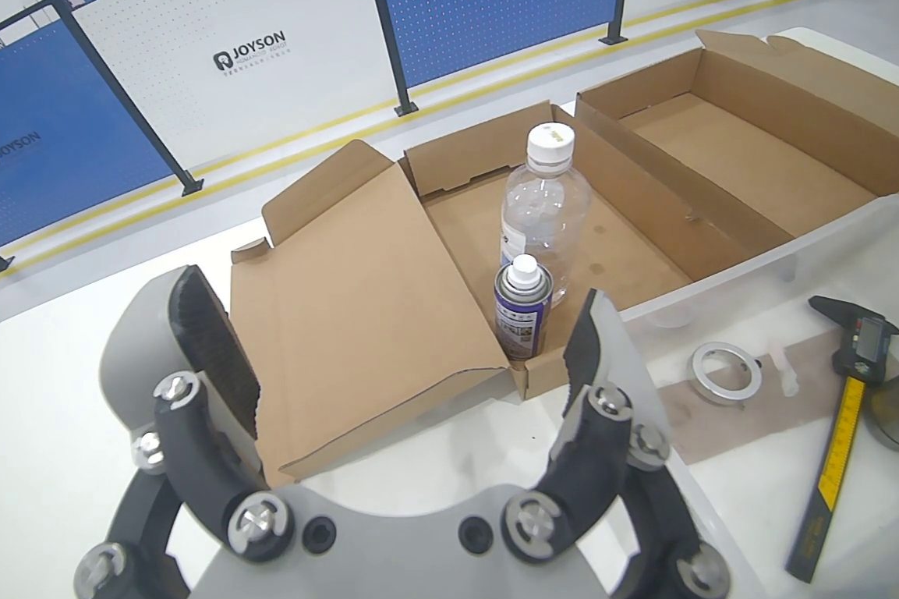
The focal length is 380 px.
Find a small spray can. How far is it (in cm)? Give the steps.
Location: (524, 288)
Endpoints: (496, 307), (550, 307)
Size in pixels = 550 - 496 = 54 px
Real size ≈ 4.0 cm
Distance = focal length × real size / size in pixels = 380 × 4.0 / 54 = 28.1 cm
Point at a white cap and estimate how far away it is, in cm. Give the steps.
Location: (551, 142)
Endpoints: (527, 145), (573, 145)
Size in pixels = 573 - 527 = 46 px
Real size ≈ 2.9 cm
Distance = focal length × real size / size in pixels = 380 × 2.9 / 46 = 24.0 cm
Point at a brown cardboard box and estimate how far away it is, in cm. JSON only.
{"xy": [364, 316], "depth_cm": 37.0}
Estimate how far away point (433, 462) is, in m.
0.309
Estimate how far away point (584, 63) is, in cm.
226.7
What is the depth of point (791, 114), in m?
0.416
